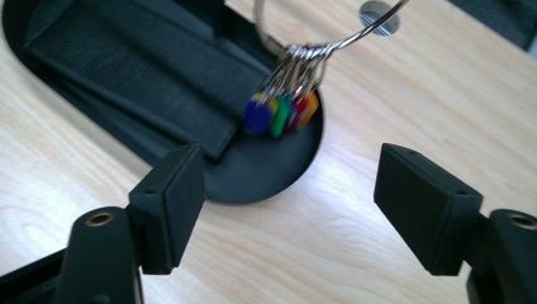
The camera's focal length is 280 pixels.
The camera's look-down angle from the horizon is 72°.
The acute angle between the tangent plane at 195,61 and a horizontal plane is 2°.
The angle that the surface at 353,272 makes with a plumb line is 90°.
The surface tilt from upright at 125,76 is 85°.
